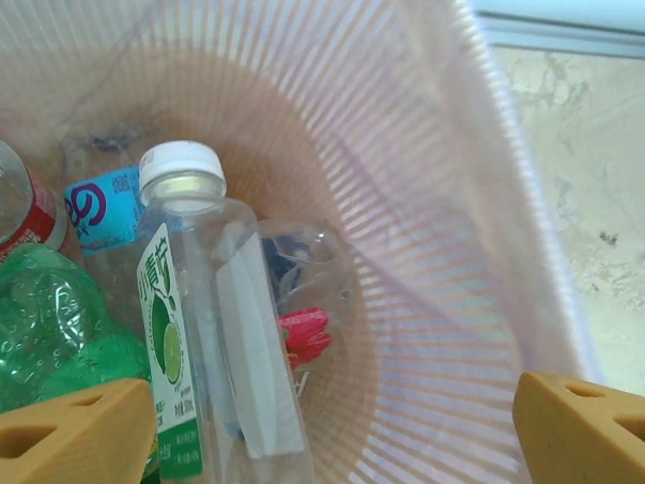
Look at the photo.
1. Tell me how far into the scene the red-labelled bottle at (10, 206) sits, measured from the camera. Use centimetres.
Approximately 18.7 cm
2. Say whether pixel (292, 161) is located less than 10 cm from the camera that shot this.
No
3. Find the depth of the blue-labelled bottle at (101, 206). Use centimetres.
Approximately 21.5 cm
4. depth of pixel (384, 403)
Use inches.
Approximately 7.2 in
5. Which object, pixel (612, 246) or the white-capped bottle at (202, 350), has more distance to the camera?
Pixel (612, 246)
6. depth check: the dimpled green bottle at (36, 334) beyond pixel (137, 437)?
Yes
